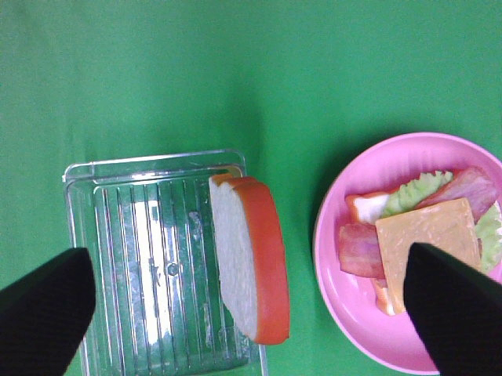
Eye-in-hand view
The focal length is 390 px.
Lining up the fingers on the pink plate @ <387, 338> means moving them 126 millimeters right and 191 millimeters down.
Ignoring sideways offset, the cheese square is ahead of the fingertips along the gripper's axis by 193 millimeters.
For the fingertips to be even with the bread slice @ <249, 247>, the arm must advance 83 millimeters.
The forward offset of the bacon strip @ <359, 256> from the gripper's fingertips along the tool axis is 182 millimeters.
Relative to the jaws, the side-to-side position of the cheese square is 169 millimeters right.
